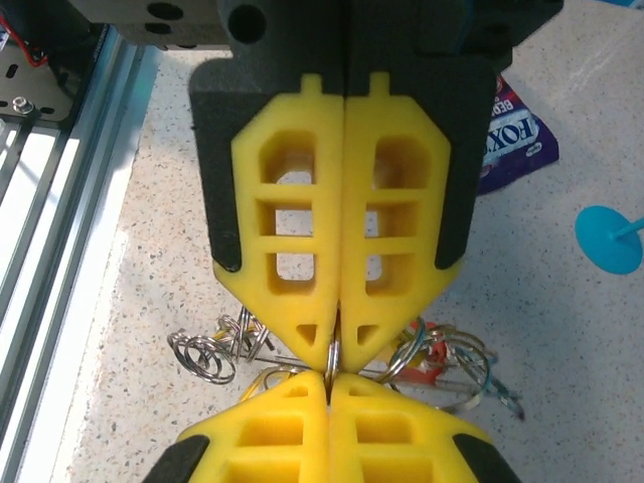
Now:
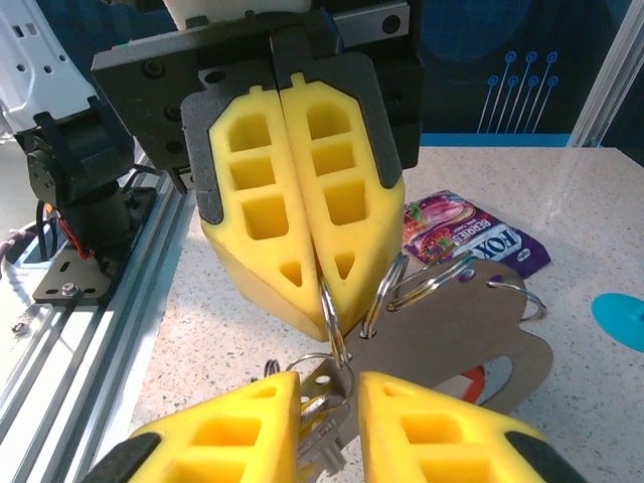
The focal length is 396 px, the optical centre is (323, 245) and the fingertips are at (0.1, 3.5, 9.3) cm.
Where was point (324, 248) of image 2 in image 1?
[349, 316]
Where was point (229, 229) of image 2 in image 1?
[246, 280]
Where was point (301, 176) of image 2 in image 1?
[345, 235]
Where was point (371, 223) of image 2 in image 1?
[407, 302]
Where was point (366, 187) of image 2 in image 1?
[417, 262]
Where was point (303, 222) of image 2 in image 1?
[333, 289]
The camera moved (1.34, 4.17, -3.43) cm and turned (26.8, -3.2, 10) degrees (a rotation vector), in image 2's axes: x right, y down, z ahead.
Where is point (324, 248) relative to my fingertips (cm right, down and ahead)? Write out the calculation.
Match in image 1: (349, 316)
Lens distortion: small
Without the rotation = (349, 316) rotated by (-26.8, 3.2, -10) degrees = (414, 533)
Shift in y = 533 - 248 = 285 px
Pixels from centre = 533 - 245 = 288 px
Depth = (focal length * move down - pixels from centre * move ahead) / shift = (396 * 4.17 - 288 * (-3.43)) / 285 = (1651.32 - (-987.84)) / 285 = 2639.16 / 285 = 9.3 cm
Right of the camera = (x - centre x) * depth / focal length = (324 - 323) * 9.3 / 396 = 0.0 cm
Down from the camera = (y - centre y) * depth / focal length = (248 - 245) * 9.3 / 396 = 0.1 cm
Offset = (right, down, depth) - fingertips = (0.0, 0.1, 9.3) - (0.1, 3.5, 9.3) = (-0.1, -3.4, 0.0) cm
Between the fingers? no
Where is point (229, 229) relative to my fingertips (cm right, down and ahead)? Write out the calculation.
Match in image 1: (246, 280)
Lens distortion: small
Without the rotation = (246, 280) rotated by (-26.8, 3.2, -10) degrees = (284, 503)
Shift in y = 503 - 229 = 274 px
Pixels from centre = 503 - 245 = 258 px
Depth = (focal length * move down - pixels from centre * move ahead) / shift = (396 * 4.17 - 258 * (-3.43)) / 274 = (1651.32 - (-884.94)) / 274 = 2536.26 / 274 = 9.3 cm
Right of the camera = (x - centre x) * depth / focal length = (229 - 323) * 9.3 / 396 = -2.2 cm
Down from the camera = (y - centre y) * depth / focal length = (229 - 245) * 9.3 / 396 = -0.4 cm
Offset = (right, down, depth) - fingertips = (-2.2, -0.4, 9.3) - (0.1, 3.5, 9.3) = (-2.3, -3.9, 0.0) cm
Between the fingers? no
